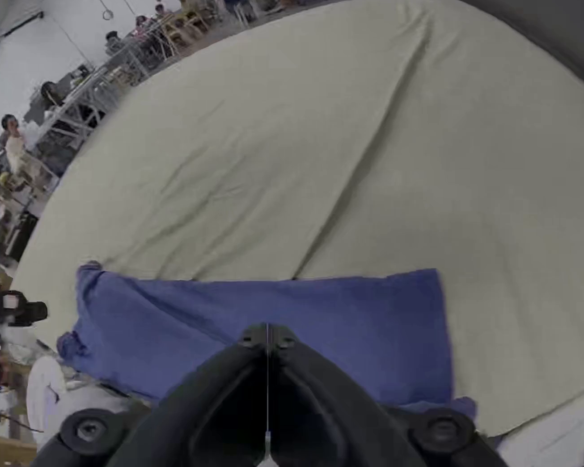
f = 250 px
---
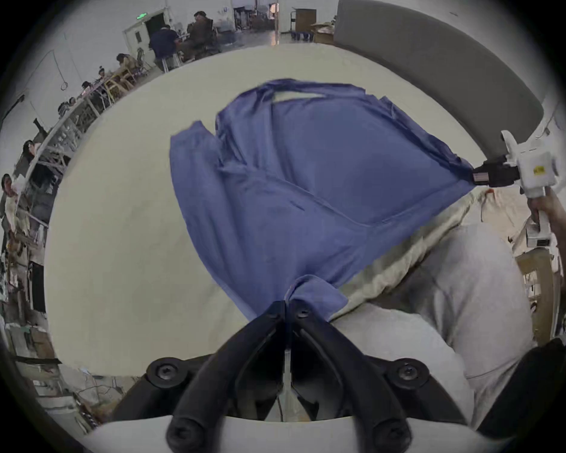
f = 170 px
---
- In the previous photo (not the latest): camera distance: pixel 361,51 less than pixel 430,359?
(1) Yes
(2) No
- (2) No
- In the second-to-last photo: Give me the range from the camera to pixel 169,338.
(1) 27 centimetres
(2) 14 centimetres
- (1) 27 centimetres
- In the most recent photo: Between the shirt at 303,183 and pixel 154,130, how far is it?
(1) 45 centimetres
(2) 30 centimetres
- (1) 45 centimetres
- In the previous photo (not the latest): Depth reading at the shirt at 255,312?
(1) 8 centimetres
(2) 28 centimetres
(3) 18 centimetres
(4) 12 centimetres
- (2) 28 centimetres
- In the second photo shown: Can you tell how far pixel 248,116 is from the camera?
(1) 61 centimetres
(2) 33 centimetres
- (2) 33 centimetres
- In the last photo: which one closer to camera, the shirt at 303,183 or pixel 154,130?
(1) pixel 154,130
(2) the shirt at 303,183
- (2) the shirt at 303,183
